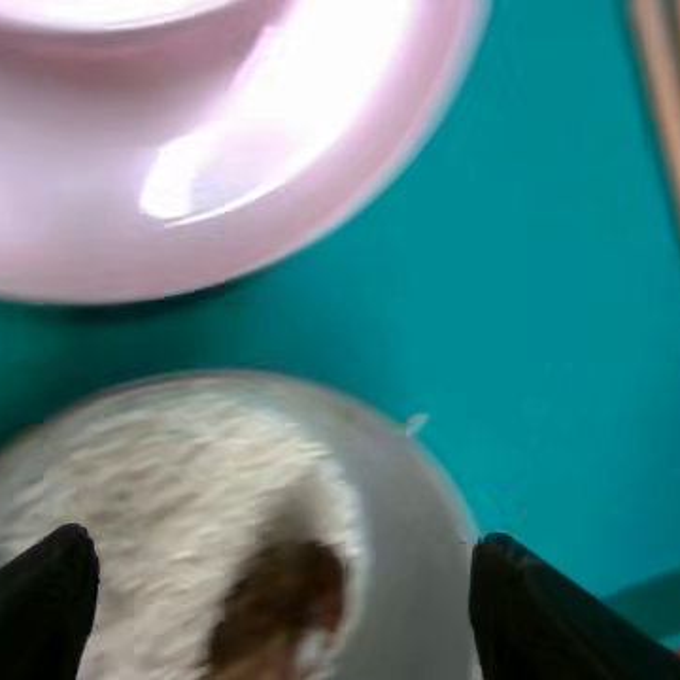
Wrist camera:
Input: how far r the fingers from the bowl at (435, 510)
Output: 7.8 cm.
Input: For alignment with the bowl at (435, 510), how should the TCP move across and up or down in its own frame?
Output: 4.0 cm to the right; 3.9 cm down.
